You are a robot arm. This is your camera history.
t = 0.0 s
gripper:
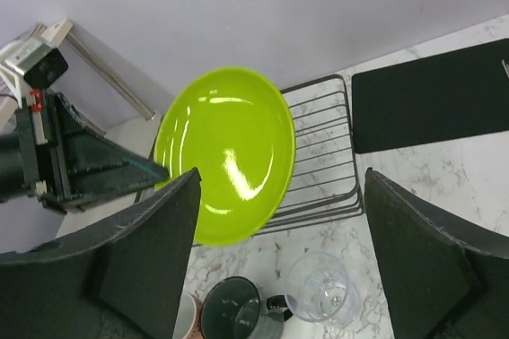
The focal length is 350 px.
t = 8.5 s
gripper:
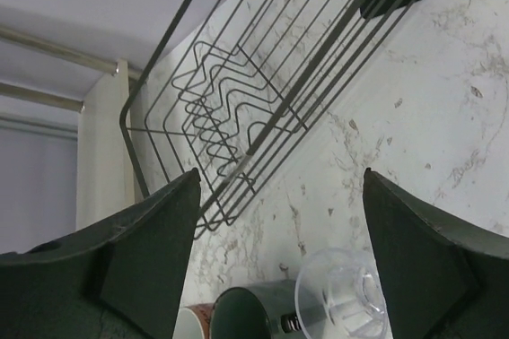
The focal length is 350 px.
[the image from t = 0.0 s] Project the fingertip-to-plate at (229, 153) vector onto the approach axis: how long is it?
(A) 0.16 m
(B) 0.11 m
(B) 0.11 m
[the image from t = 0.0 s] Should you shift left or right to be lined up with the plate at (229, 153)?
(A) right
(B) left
(B) left
